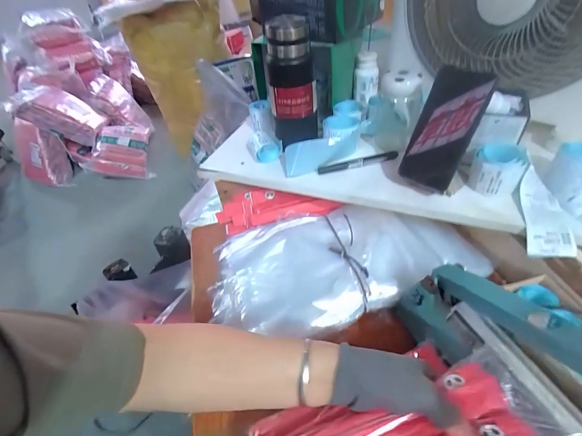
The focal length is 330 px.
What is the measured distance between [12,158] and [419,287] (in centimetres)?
233.7

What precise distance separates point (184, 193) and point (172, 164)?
18.8 centimetres

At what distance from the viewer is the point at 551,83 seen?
1.684ft

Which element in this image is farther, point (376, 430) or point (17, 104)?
point (17, 104)

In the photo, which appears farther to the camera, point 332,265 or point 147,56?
point 147,56

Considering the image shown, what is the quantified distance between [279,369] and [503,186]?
407 mm

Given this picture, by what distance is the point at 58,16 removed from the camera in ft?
5.75

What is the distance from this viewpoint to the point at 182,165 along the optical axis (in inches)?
67.37

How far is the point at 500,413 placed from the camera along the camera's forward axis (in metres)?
0.29

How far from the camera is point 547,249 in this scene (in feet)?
1.38

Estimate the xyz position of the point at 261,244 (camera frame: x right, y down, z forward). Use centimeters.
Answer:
(-5.2, 4.6, 57.1)

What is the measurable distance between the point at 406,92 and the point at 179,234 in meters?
0.66

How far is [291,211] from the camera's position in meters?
0.60

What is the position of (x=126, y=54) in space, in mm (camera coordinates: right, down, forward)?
(-1053, -1050, 2084)

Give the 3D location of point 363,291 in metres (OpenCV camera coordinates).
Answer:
(0.107, 0.108, 0.479)

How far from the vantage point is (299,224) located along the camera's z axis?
22.90 inches

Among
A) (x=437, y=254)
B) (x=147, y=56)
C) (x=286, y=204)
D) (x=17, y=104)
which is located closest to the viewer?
(x=437, y=254)

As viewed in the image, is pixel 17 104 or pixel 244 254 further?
pixel 17 104

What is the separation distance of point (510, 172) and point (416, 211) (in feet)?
0.45

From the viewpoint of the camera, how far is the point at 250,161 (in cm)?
61.6

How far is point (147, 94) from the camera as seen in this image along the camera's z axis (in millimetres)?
2389

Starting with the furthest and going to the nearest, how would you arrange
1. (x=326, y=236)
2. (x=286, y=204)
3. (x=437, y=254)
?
(x=286, y=204) > (x=326, y=236) > (x=437, y=254)

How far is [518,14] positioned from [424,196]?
0.990ft
